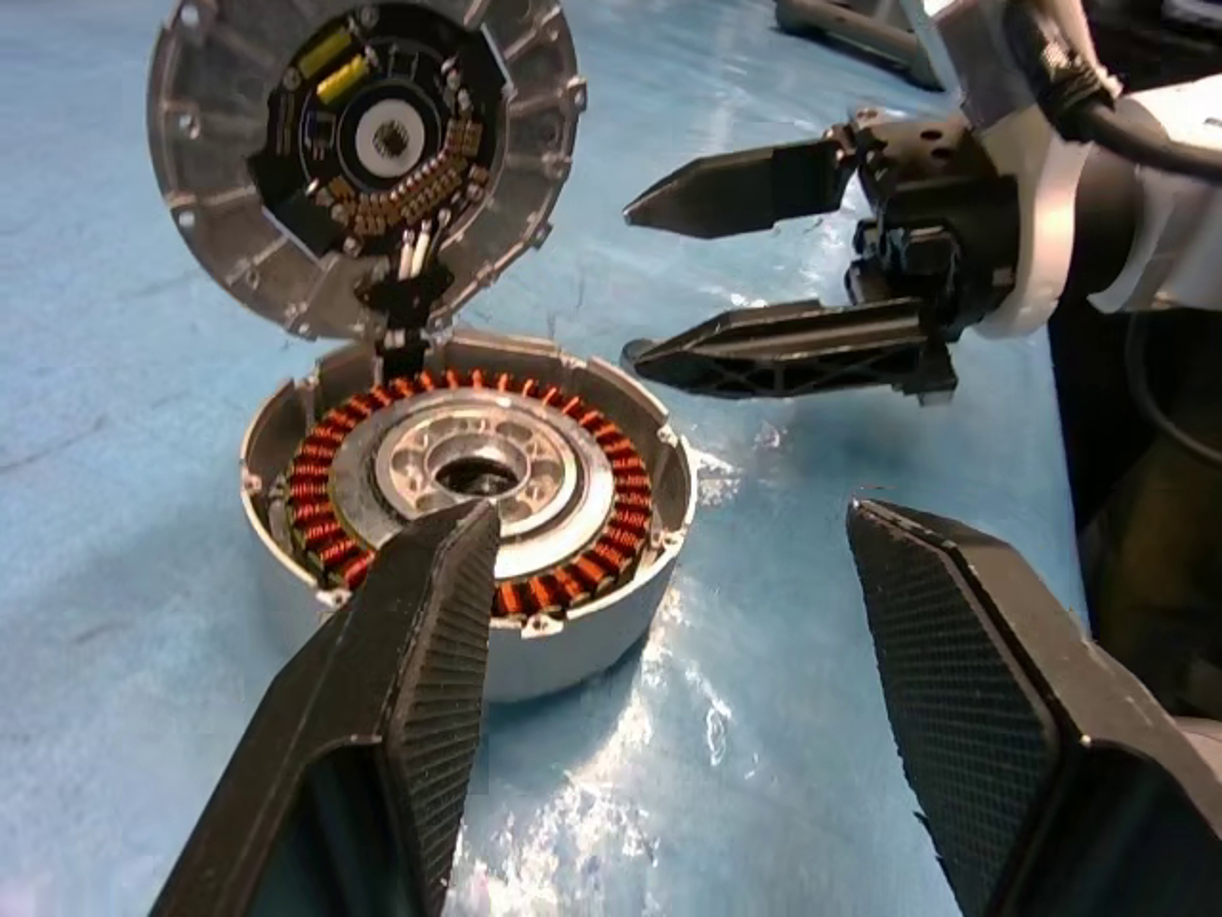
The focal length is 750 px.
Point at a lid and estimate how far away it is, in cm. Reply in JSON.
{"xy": [346, 151], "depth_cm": 14.9}
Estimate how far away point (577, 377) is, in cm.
18.8
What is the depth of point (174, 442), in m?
0.191
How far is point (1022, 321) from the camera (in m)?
0.191
